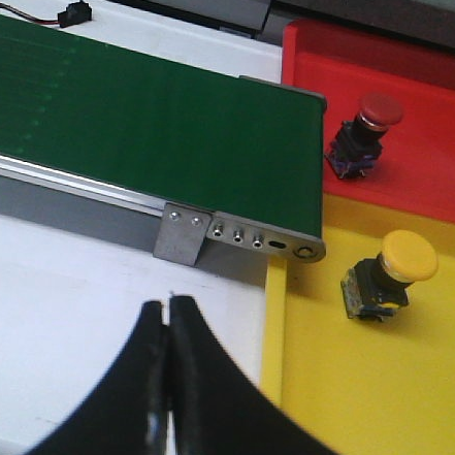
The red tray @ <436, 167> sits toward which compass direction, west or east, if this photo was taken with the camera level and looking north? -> east
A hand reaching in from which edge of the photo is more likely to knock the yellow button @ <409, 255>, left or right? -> right
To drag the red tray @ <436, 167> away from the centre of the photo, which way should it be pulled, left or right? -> right
